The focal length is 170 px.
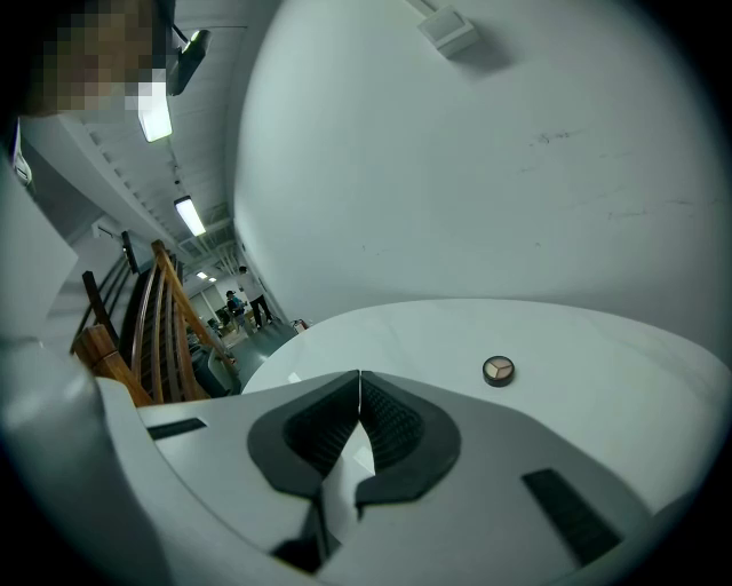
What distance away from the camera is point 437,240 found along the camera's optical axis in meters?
0.420

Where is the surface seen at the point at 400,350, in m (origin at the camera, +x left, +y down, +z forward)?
(-0.083, 0.141, 0.378)

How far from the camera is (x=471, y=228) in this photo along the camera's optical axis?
34.4 cm

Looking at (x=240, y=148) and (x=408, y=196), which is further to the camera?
(x=240, y=148)

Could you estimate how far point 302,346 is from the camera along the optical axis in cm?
59.0

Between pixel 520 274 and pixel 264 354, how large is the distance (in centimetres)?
333.6

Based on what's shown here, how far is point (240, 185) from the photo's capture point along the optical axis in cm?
141.7

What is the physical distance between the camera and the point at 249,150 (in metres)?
0.923

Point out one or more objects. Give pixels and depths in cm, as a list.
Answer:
- small round eyeshadow compact (498,371): 20.9 cm

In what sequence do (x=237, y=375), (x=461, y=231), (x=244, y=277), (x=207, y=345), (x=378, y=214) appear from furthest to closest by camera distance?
1. (x=244, y=277)
2. (x=237, y=375)
3. (x=207, y=345)
4. (x=378, y=214)
5. (x=461, y=231)

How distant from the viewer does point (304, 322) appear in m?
1.939

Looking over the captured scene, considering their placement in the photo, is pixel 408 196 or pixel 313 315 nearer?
pixel 408 196

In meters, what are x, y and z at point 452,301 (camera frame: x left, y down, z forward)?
(-0.246, 0.035, 0.453)

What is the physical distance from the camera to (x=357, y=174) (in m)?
0.479

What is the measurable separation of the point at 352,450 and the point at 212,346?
2890 millimetres

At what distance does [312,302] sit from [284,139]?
3.618ft

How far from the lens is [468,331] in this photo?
0.335 m

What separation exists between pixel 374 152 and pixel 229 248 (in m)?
4.723
